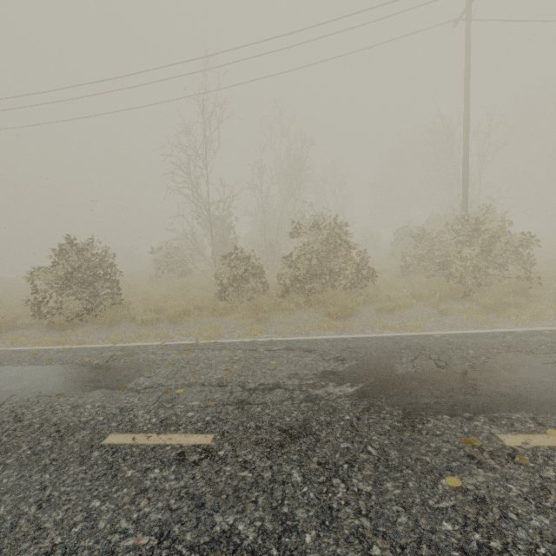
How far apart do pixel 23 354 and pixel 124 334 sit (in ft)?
7.89

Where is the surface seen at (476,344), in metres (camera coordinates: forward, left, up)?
(5.81, -4.15, -1.39)

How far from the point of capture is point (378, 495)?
106 inches

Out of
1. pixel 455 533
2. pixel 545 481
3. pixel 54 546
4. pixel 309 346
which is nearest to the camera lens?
pixel 455 533

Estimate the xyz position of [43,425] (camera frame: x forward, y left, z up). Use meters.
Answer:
(4.20, 3.55, -2.23)

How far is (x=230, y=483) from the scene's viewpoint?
9.73 feet

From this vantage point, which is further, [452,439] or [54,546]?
[452,439]

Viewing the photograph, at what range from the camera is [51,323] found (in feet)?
34.4

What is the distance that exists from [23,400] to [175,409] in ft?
9.87

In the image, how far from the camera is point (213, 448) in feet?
11.4

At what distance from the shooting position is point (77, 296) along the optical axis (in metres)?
10.9

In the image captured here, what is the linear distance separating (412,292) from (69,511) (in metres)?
11.0

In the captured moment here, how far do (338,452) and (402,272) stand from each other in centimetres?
1196

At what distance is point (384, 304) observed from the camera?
9984mm

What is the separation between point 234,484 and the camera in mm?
2951

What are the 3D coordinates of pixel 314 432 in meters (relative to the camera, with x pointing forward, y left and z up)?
(3.60, -0.48, -1.99)

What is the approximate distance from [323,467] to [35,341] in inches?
377

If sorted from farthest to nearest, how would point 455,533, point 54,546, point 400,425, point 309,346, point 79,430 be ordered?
point 309,346 > point 79,430 > point 400,425 > point 54,546 > point 455,533

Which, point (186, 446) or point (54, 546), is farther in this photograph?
point (186, 446)

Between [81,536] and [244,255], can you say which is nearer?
[81,536]

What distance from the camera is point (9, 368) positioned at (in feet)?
21.2

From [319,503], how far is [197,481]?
132cm
